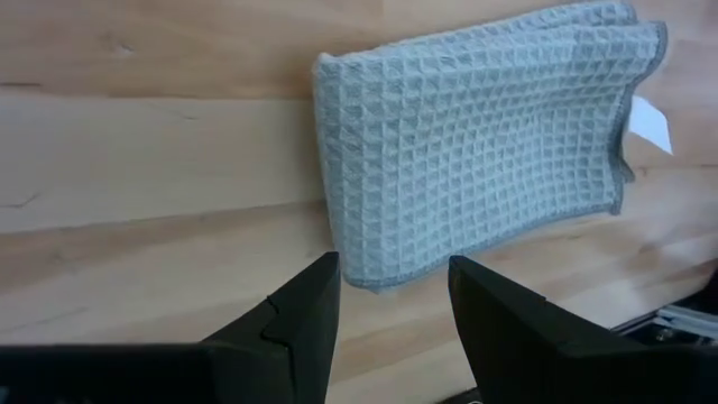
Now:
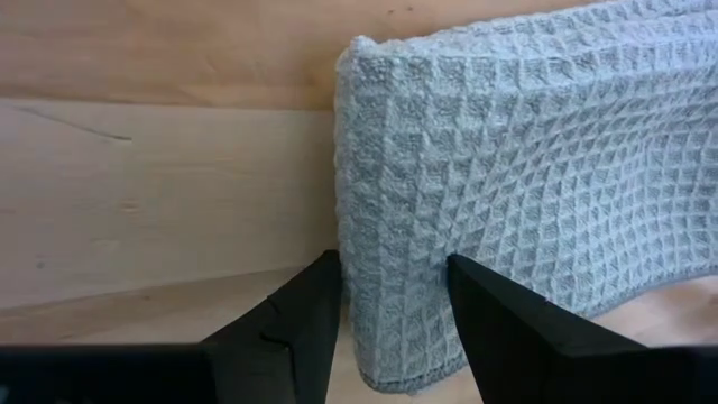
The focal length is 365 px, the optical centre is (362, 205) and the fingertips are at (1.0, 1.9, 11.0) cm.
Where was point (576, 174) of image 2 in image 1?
[483, 138]
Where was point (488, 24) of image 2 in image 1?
[411, 40]
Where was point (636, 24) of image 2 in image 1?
[514, 35]
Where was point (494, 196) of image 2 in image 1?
[426, 150]
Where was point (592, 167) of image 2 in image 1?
[494, 133]
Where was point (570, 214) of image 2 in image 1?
[480, 167]
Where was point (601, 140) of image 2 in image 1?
[497, 114]
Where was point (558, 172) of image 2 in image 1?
[470, 137]
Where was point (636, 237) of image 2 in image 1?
[534, 184]
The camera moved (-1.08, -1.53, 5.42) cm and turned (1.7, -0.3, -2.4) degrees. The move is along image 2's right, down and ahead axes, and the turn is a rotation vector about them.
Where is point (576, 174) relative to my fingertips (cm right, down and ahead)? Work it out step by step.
Same point in image 1: (483, 138)
Lens distortion: small
Without the rotation = (483, 138) rotated by (-1.7, 0.3, 2.4) degrees = (487, 154)
Disparity in x = 487 - 576 = -89 px
Pixels from centre = 487 - 362 = 125 px
Depth = (focal length * move right - pixels from centre * move ahead) / disparity = (365 * (-1.08) - 125 * 5.42) / (-89) = (-394.2 - 677.5) / (-89) = -1071.7 / (-89) = 12.0 cm
Right of the camera = (x - centre x) * depth / focal length = (576 - 362) * 12.0 / 365 = 7.0 cm
Down from the camera = (y - centre y) * depth / focal length = (174 - 205) * 12.0 / 365 = -1.0 cm
Offset = (right, down, depth) - fingertips = (7.0, -1.0, 12.0) - (1.0, 1.9, 11.0) = (6.0, -2.9, 1.0) cm
Would closing now pinch that exact spot? no
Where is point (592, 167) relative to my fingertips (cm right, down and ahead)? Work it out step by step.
Same point in image 1: (494, 133)
Lens distortion: small
Without the rotation = (494, 133) rotated by (-1.7, 0.3, 2.4) degrees = (498, 150)
Disparity in x = 498 - 592 = -94 px
Pixels from centre = 498 - 362 = 136 px
Depth = (focal length * move right - pixels from centre * move ahead) / disparity = (365 * (-1.08) - 136 * 5.42) / (-94) = (-394.2 - 737.12) / (-94) = -1131.32 / (-94) = 12.0 cm
Right of the camera = (x - centre x) * depth / focal length = (592 - 362) * 12.0 / 365 = 7.6 cm
Down from the camera = (y - centre y) * depth / focal length = (167 - 205) * 12.0 / 365 = -1.2 cm
Offset = (right, down, depth) - fingertips = (7.6, -1.2, 12.0) - (1.0, 1.9, 11.0) = (6.6, -3.1, 1.0) cm
Would closing now pinch that exact spot? no
